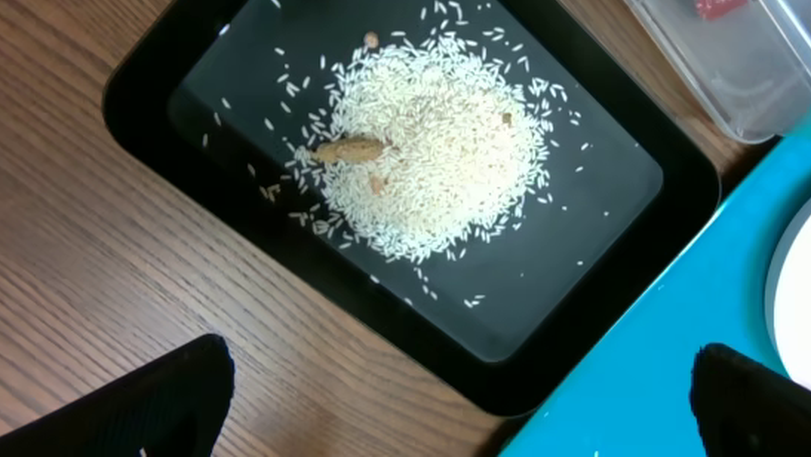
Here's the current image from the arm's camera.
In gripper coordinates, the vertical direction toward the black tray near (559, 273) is down.
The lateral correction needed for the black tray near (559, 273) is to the right.
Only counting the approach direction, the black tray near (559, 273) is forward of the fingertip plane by 17.6 cm.
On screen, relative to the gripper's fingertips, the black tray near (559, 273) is higher.
